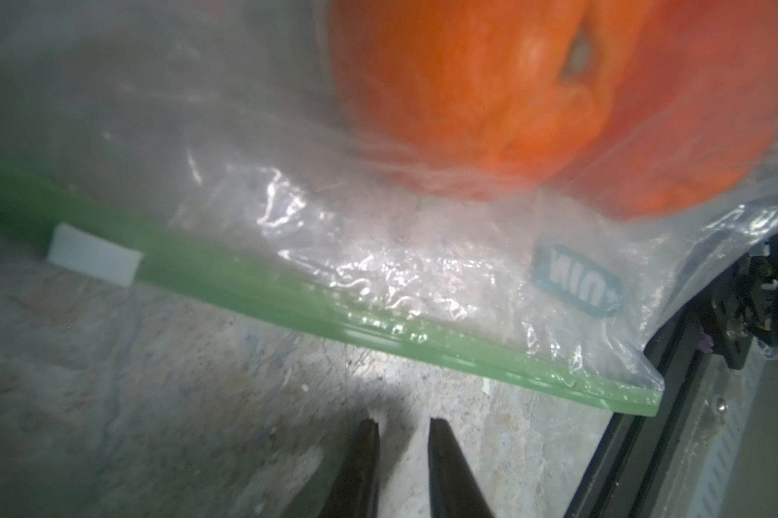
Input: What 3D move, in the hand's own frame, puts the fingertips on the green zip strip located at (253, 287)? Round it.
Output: left 2 inches, up 2 inches and forward 0 inches
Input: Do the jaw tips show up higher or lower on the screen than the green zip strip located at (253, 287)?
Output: lower
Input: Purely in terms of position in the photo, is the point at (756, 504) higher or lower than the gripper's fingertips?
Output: lower
